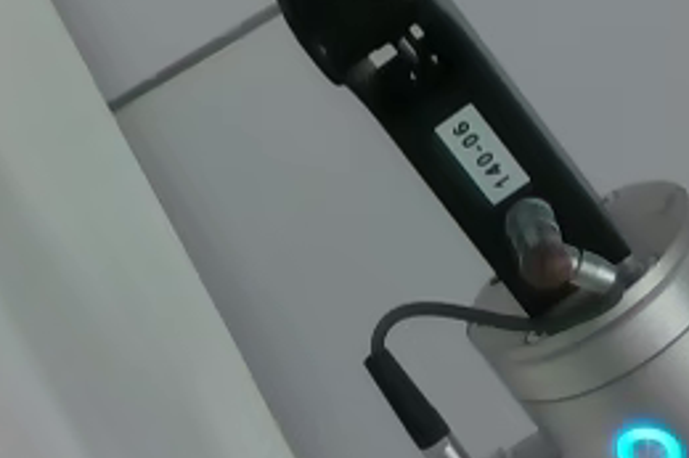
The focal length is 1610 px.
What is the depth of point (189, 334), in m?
0.630
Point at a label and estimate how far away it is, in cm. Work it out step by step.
Location: (465, 136)
Edge pixels: (451, 116), (512, 193)
Size in the image = √((512 − 451)² + (193 − 116)²) = 98 px
Actual size ≈ 2.3 cm
Distance from the camera = focal length × actual size / size in the image = 1610 × 2.3 / 98 = 37.8 cm
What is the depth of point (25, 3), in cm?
66.2
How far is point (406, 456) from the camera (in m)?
0.677
